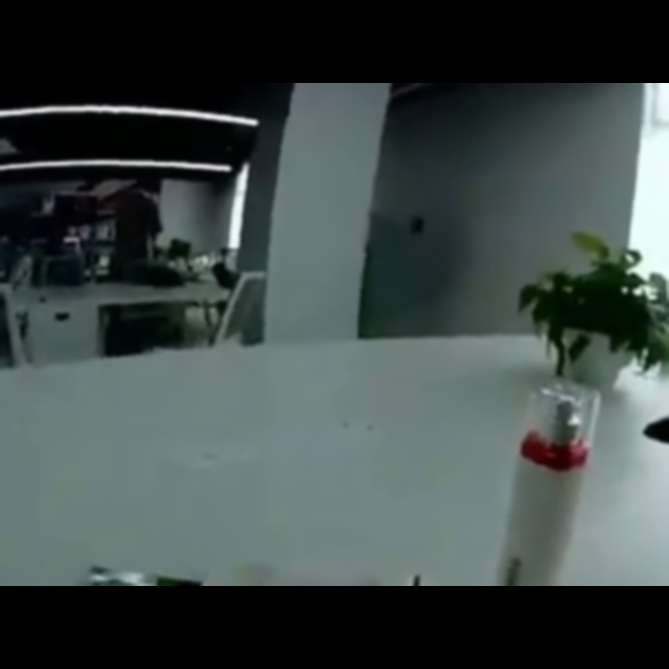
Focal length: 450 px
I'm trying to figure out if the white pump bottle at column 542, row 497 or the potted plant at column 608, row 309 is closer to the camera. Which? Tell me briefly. The white pump bottle, I think.
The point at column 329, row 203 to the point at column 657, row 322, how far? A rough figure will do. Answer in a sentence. My estimate is 2.41 m.
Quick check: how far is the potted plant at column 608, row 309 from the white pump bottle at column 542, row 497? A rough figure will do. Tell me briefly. Just about 0.75 m.
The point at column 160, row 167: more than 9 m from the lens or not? No.
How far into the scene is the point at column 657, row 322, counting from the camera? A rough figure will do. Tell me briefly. About 0.78 m from the camera.
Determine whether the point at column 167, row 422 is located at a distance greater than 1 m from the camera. No.
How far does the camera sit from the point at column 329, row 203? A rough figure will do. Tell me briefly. About 2.92 m from the camera.
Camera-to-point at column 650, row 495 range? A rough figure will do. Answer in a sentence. It's roughly 0.41 m from the lens.
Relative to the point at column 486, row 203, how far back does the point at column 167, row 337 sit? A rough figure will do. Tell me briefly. Approximately 0.92 m.
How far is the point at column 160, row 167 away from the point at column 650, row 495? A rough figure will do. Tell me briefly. Around 5.78 m, point to point.
